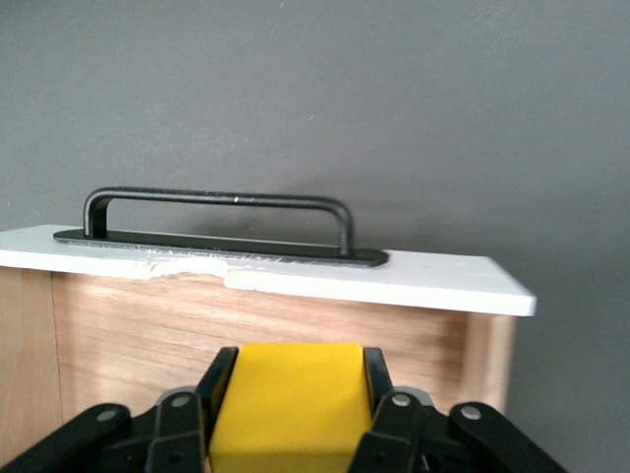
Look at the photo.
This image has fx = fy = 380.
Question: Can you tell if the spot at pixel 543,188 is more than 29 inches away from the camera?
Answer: no

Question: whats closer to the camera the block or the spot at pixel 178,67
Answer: the block

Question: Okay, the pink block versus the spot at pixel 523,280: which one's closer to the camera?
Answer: I don't see a pink block.

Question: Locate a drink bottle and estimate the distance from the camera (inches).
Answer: This photo doesn't show any drink bottle.

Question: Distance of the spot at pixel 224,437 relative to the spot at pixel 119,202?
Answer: about 13.4 inches

